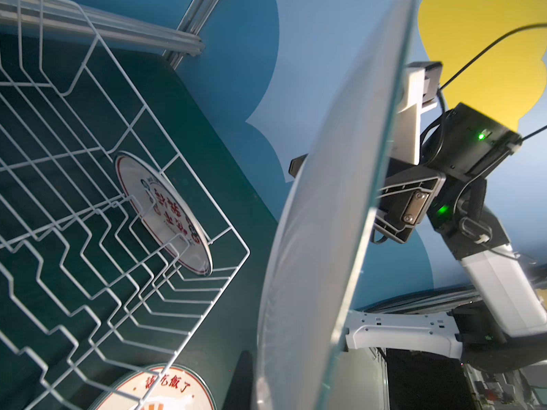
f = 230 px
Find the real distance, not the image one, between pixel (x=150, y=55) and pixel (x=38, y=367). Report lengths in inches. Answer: Around 23.8 in.
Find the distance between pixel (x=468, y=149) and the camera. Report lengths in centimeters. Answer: The camera is 27.4 cm from pixel (x=468, y=149).
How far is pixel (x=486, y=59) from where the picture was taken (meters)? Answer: I'd say 0.512 m.
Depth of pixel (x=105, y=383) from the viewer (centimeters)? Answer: 25.9 cm from the camera.
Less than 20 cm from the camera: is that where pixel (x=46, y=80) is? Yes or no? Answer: No.
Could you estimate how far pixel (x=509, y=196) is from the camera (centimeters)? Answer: Close to 58.0 cm.
